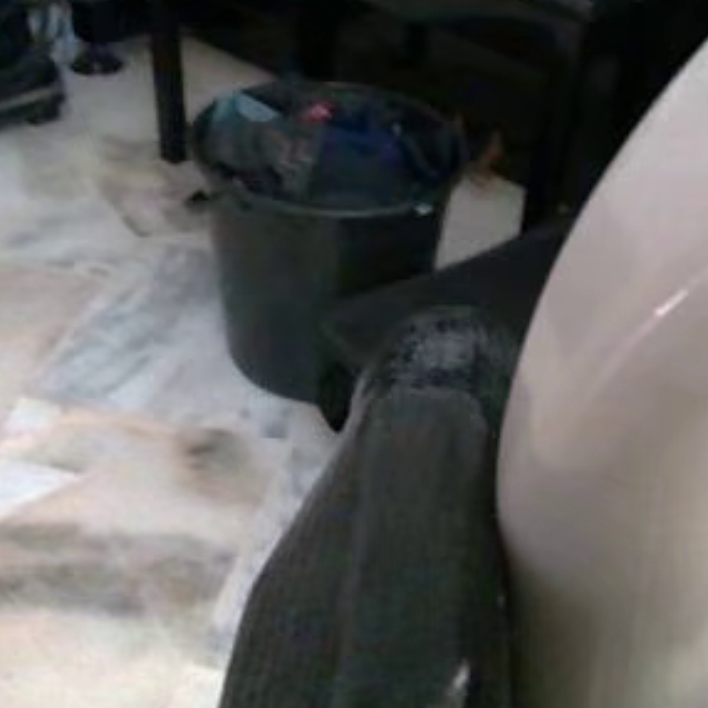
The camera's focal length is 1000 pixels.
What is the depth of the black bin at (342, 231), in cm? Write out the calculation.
Physical size ~ 23.2 cm
Edges: (217, 254), (444, 214)
Size in the image = sqrt((444 - 217)**2 + (254 - 214)**2) = 230 px
Distance = focal length * physical size / size in the image = 1000 * 23.2 / 230 = 100.9 cm
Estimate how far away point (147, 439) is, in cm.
100.8
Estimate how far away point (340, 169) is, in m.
0.957
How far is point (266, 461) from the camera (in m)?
1.003
